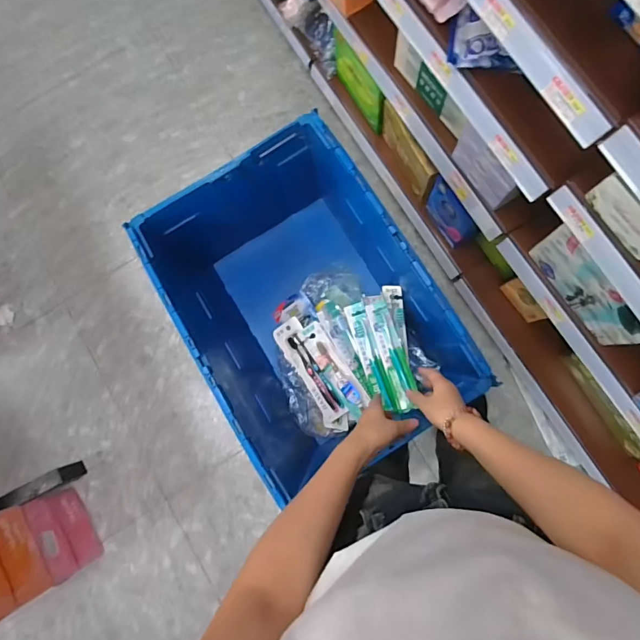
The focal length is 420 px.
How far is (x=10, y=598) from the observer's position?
3.818 ft

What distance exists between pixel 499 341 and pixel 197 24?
167.3cm

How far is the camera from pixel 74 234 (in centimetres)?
158.0

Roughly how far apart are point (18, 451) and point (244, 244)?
1213 millimetres

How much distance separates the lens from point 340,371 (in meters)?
0.880

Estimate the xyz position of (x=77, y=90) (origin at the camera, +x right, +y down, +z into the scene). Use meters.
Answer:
(-0.952, -0.911, 1.663)

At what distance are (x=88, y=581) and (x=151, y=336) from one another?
0.818m

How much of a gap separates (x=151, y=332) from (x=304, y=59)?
43.17 inches

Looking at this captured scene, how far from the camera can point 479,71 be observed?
0.719 meters

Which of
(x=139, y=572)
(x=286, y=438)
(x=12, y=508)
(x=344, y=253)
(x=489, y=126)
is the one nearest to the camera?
(x=489, y=126)

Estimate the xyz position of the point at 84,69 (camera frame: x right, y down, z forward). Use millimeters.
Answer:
(-921, -991, 1654)

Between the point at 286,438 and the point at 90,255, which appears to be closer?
the point at 286,438

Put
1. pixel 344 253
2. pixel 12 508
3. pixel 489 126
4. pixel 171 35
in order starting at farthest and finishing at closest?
pixel 171 35, pixel 12 508, pixel 344 253, pixel 489 126

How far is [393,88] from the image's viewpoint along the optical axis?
101.0cm

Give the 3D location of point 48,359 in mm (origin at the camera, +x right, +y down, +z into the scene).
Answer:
(-994, 140, 1623)

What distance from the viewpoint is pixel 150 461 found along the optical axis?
1.505m

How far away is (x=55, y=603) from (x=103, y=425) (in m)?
0.550

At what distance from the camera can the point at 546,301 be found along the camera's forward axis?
923 mm

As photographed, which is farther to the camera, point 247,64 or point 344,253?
point 247,64

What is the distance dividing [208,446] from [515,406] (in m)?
1.057

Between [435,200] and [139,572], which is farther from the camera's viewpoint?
[139,572]

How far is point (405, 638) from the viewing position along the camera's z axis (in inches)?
9.30

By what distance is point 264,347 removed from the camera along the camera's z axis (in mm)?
1020
